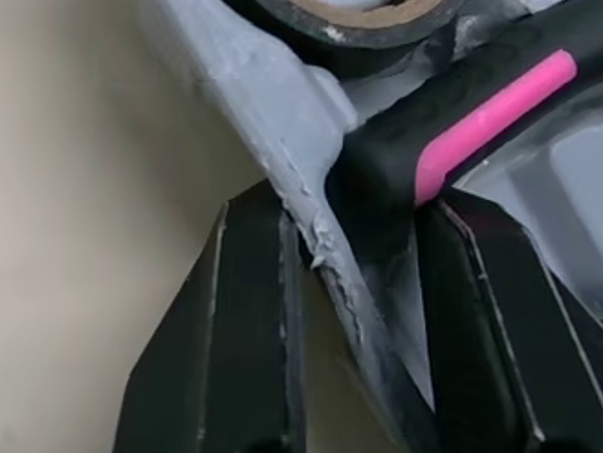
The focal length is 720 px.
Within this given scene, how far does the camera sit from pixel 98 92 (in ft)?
0.367

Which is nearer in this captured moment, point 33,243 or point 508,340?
point 508,340

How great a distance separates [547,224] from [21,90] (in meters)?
0.082

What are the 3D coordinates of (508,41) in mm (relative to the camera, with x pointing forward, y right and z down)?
(94, 28, -25)

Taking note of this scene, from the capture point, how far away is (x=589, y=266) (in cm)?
10.6

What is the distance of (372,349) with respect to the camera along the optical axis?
82 mm

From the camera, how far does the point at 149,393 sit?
6.4 cm

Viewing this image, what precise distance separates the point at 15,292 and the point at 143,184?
2.4 centimetres

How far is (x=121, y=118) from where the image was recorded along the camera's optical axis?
0.365 feet

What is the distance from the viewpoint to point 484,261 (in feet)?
0.239

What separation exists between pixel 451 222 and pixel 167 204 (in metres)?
0.047

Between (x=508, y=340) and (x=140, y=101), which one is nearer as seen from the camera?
(x=508, y=340)

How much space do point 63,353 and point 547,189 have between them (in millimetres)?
73

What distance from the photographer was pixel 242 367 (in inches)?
2.51

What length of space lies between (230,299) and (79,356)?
0.044 metres

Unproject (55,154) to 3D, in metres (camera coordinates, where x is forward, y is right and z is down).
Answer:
(0.109, -0.037, -0.011)

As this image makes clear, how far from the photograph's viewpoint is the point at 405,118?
8.7 centimetres

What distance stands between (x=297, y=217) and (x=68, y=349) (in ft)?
0.143

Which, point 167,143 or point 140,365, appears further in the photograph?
point 167,143

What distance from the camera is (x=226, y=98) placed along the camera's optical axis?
0.079 m

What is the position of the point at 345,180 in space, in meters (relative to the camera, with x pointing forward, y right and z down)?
(0.085, 0.005, -0.006)
